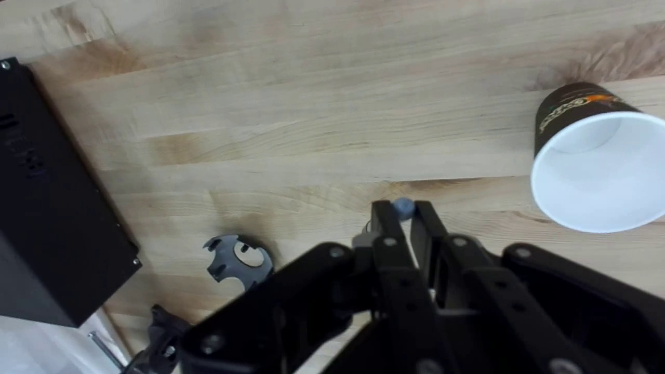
Along the viewing direction, how far away is the cup located at (571, 107)? In cm, please. Number only.
Answer:
24.9
Report the depth value at the point at (38, 77). In cm, please. Number only.
Answer:
51.5
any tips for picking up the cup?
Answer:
grip it gently so the thin sides don't get crushed.
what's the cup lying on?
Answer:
the wooden tabletop
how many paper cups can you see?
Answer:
there's one paper cup.
Tell me the distance between the cup located at (571, 107) and the point at (547, 63). In cm, please. Number only.
Answer:
8.8
How long would a straight line from the point at (62, 208) to the point at (188, 181) be? In cm, please. Number only.
Answer:
18.4
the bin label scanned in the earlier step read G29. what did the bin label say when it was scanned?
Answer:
the bin label said G29.
